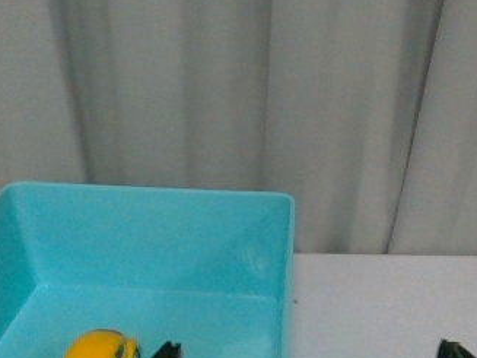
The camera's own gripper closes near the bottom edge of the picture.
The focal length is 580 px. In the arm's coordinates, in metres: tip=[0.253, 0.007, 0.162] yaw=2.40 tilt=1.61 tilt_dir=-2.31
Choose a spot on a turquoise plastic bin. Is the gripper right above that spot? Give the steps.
Turquoise plastic bin: pixel (261, 249)
Spot straight below the gripper: below the picture
Offset right in the picture ~ 0.008 m
Offset up in the picture ~ 0.344 m
Picture right, in the arm's axes = (cos(yaw), sin(yaw)) = (cos(2.40), sin(2.40)) = (-0.737, 0.675)
Picture up, in the arm's axes = (-sin(yaw), cos(yaw)) = (-0.675, -0.737)
Move = offset right * picture right + offset up * picture up = 0.008 * (-0.737, 0.675) + 0.344 * (-0.675, -0.737) = (-0.238, -0.248) m
New position = tip + move = (0.253, 0.007) + (-0.238, -0.248) = (0.015, -0.241) m
Length of the move = sqrt((-0.238)**2 + (-0.248)**2) = 0.344 m
Lined up (within 0.02 m)? 0.344 >= 0.02, so no
